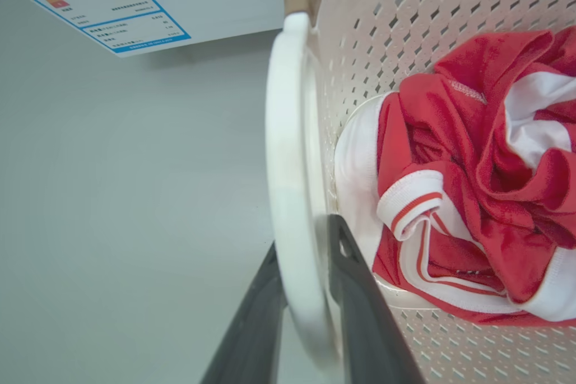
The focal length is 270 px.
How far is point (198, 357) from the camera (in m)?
0.252
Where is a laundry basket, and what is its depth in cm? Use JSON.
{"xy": [345, 55], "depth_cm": 15.4}
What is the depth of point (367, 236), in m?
0.167
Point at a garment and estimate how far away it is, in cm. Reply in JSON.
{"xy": [500, 152], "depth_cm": 15.6}
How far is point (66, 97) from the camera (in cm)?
25.4
